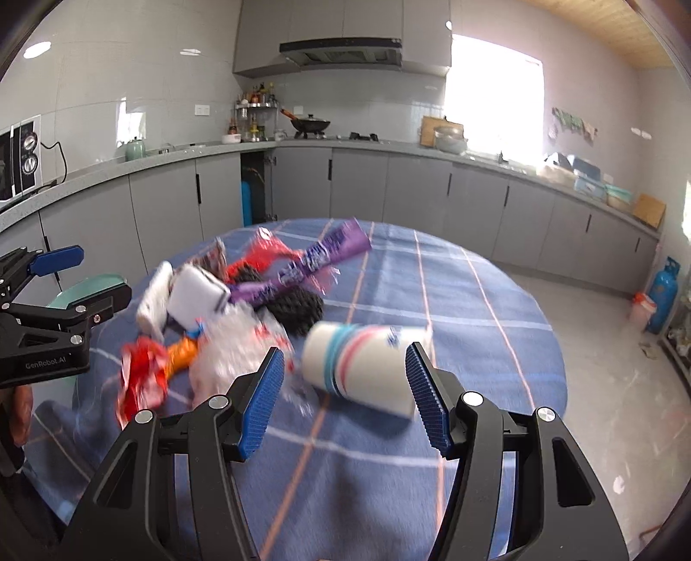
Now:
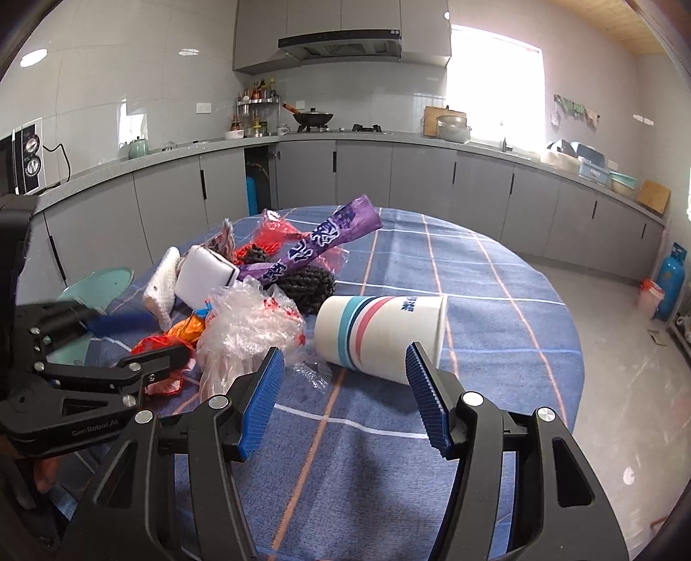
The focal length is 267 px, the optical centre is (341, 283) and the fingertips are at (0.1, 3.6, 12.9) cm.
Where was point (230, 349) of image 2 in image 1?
[222, 377]
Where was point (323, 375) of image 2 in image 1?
[310, 401]
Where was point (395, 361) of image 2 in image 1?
[379, 389]
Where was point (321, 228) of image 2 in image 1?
[311, 250]
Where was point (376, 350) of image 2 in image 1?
[360, 380]
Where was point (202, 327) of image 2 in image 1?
[195, 350]
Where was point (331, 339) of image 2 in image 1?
[318, 367]
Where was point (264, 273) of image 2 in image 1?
[255, 296]
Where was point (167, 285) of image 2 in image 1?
[160, 302]
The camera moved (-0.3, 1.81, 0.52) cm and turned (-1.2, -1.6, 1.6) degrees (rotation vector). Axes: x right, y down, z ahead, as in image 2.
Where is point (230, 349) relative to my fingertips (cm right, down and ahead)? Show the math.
Same point in image 1: (222, 377)
Lens distortion: too large to triangulate
Estimated depth ≈ 14.7 cm
Right of the camera ≈ -6.7 cm
Down from the camera ≈ 4.0 cm
From the fingertips = (right, down, depth) - fingertips = (-6.7, 4.0, 14.7) - (0.1, 3.6, 12.9) = (-6.8, 0.4, 1.8) cm
Would closing now pinch that exact spot? no
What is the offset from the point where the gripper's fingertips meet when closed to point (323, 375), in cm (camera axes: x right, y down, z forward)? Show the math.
Same point in image 1: (310, 401)
Lens distortion: too large to triangulate
Estimated depth ≈ 18.6 cm
Right of the camera ≈ -1.3 cm
Down from the camera ≈ 6.7 cm
From the fingertips = (right, down, depth) - fingertips = (-1.3, 6.7, 18.6) - (0.1, 3.6, 12.9) = (-1.4, 3.1, 5.7) cm
Would closing now pinch that exact spot? no
